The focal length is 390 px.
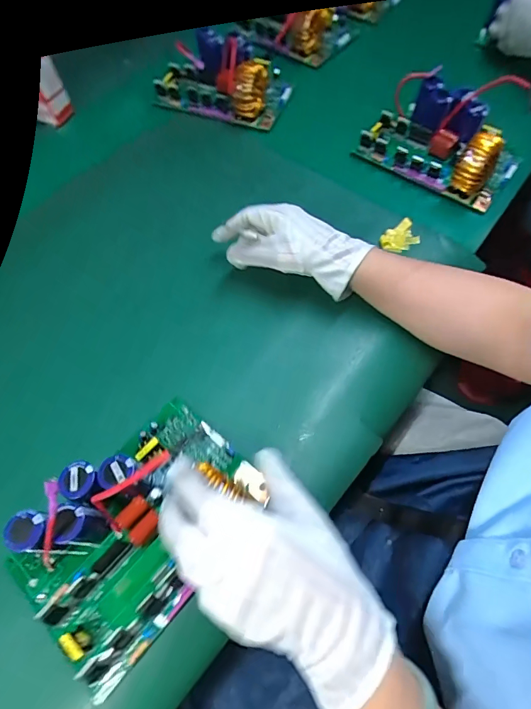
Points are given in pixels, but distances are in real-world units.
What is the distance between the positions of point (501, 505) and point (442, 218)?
33.8 cm

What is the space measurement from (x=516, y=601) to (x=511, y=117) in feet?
1.92

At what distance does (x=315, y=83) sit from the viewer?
0.65 meters

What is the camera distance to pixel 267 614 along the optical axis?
23.5cm

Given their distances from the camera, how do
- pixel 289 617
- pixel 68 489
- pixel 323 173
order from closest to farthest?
pixel 289 617, pixel 68 489, pixel 323 173

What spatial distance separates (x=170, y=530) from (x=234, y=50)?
23.41 inches

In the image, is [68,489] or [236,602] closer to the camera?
[236,602]

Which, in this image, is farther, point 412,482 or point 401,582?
point 412,482

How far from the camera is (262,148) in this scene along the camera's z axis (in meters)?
0.55

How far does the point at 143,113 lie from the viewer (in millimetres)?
606

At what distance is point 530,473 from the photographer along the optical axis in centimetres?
30.0

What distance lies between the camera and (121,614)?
30.9 cm

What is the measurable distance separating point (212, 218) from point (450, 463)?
42.1 centimetres

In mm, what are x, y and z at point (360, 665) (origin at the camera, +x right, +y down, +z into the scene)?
(55, 179, 227)

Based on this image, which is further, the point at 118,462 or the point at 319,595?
the point at 118,462

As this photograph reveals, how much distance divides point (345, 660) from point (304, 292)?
12.63 inches

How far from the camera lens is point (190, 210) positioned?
0.50 metres

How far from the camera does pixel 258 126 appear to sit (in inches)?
22.54

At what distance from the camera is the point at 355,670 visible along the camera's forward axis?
0.744 feet

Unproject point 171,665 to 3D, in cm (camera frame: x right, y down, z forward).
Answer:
(-7.3, 24.1, 30.5)

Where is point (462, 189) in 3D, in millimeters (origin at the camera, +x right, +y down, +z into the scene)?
(246, -206, 492)

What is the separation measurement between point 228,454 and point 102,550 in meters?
0.13

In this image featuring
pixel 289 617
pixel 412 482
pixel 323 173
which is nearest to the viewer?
pixel 289 617
